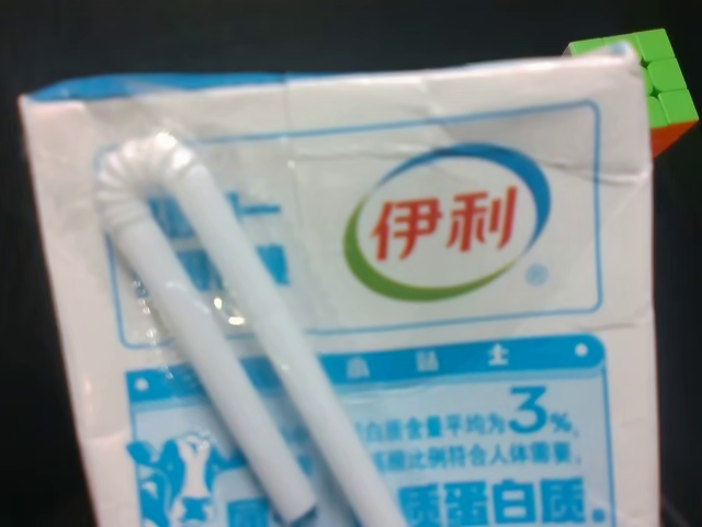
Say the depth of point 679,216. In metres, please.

0.451 meters

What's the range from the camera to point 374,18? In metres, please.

0.438 meters

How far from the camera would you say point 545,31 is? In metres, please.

0.460 meters

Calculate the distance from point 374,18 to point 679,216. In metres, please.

0.242 meters

